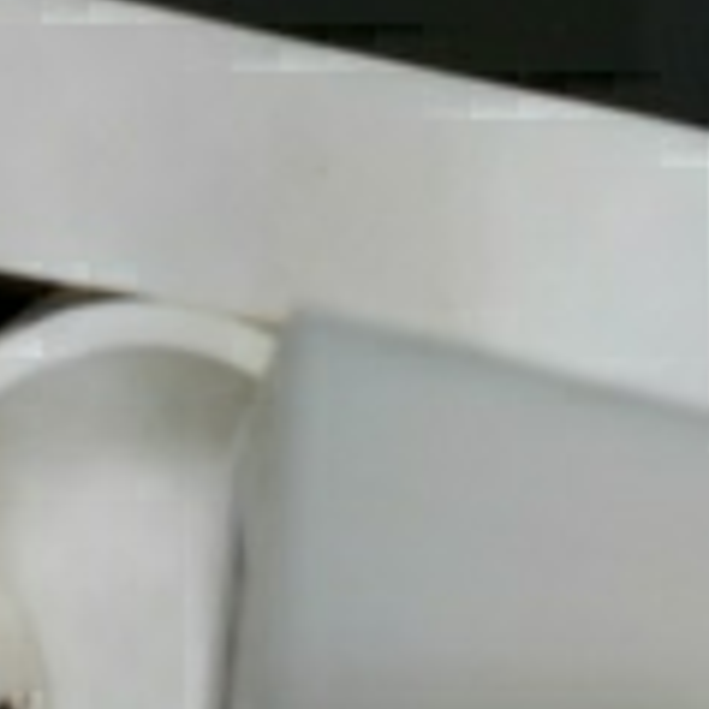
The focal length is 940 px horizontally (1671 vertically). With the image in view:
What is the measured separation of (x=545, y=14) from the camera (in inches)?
5.85

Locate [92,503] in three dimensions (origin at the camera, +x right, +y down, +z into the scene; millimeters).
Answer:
(-39, 12, 140)

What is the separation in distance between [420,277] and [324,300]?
0.041 ft

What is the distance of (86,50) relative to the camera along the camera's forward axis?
0.373 feet

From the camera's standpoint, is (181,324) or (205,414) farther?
(205,414)

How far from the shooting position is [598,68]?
5.92 inches

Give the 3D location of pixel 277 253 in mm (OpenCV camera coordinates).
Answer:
(-10, -7, 119)

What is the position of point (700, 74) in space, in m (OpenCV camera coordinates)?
(0.056, -0.025, 0.152)

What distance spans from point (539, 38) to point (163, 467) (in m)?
0.070

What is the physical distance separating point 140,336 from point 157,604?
0.033 meters

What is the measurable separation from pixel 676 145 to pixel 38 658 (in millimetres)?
100

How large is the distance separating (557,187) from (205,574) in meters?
0.062

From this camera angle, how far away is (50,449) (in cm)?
13.7

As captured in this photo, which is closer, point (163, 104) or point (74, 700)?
point (163, 104)

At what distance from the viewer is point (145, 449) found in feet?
0.459

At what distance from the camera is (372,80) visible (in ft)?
0.386

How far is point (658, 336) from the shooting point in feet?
0.412

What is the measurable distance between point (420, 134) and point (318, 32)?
1.26 inches

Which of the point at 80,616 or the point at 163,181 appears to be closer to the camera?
the point at 163,181

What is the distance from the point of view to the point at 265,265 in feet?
0.389

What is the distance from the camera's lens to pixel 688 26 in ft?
0.497
